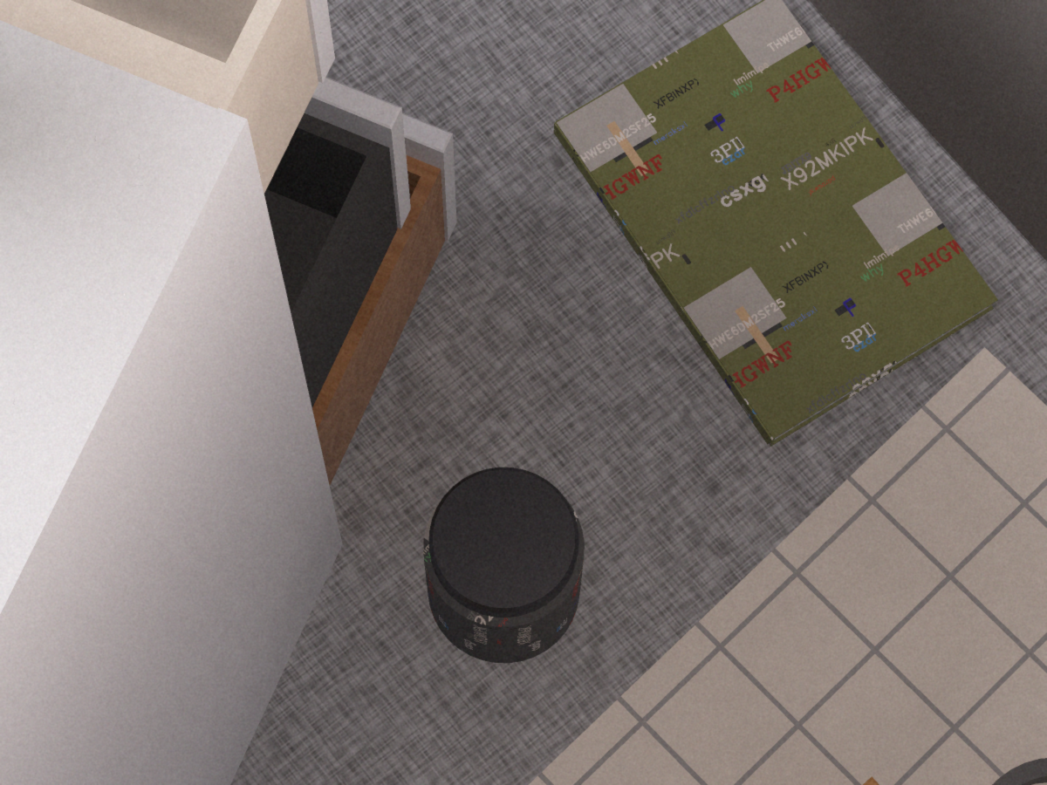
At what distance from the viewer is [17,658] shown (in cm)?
95.7

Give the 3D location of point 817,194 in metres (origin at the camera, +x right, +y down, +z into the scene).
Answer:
(0.167, -0.112, 1.585)

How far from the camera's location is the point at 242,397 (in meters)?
1.136

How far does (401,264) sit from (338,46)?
0.205 m

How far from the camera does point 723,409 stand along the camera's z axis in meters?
1.564

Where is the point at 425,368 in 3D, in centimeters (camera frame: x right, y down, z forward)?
(-5.5, -1.3, 156.9)

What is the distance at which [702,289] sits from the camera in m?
1.568

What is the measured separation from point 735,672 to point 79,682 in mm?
540

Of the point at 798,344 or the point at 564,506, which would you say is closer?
the point at 564,506

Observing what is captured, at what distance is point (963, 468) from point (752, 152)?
0.216 metres

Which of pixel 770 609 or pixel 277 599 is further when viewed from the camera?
pixel 770 609

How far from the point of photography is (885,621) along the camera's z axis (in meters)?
1.528

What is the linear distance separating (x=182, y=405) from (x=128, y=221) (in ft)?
0.357

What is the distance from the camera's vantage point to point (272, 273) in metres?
1.099

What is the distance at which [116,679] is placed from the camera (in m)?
1.122

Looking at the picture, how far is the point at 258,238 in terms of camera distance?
3.452ft

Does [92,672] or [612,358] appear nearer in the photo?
[92,672]
